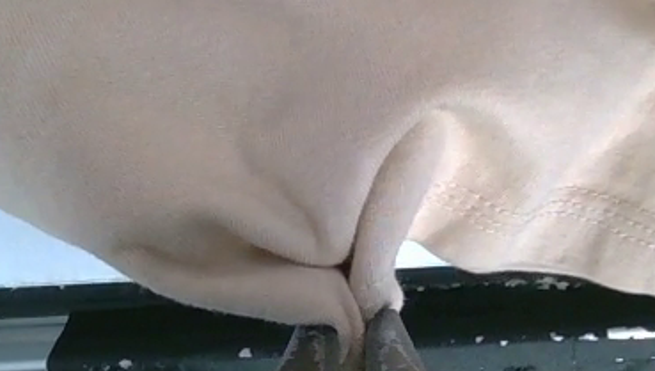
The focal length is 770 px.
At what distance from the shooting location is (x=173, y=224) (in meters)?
0.153

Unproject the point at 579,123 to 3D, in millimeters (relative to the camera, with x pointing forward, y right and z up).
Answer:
(152, 51, 12)

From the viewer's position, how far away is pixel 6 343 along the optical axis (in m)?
0.197

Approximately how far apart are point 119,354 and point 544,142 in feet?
0.385

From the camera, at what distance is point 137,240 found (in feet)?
0.511

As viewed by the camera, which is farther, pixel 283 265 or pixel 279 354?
pixel 279 354

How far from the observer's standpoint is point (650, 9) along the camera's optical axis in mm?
147

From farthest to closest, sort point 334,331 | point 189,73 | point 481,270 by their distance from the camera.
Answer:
point 481,270 > point 189,73 > point 334,331

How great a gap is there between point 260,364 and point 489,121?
89mm

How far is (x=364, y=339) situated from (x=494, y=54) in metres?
0.059

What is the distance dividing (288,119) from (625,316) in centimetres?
10.3

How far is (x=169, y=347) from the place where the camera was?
19.5 cm

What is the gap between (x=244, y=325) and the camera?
0.643 ft

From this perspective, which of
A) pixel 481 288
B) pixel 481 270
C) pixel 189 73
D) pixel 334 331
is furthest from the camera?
pixel 481 288

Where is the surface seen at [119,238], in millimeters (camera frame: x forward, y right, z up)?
(156, -42, -11)

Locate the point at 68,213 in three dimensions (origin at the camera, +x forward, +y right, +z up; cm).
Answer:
(15.7, -5.2, -0.6)

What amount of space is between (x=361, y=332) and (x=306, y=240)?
0.027m

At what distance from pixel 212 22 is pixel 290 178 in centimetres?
3.3

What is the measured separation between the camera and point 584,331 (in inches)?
7.48

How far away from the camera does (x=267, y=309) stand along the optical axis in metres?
0.147

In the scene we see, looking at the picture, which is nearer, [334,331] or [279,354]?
[334,331]

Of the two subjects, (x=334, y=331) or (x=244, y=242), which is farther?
(x=244, y=242)

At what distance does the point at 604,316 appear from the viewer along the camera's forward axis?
7.46 inches
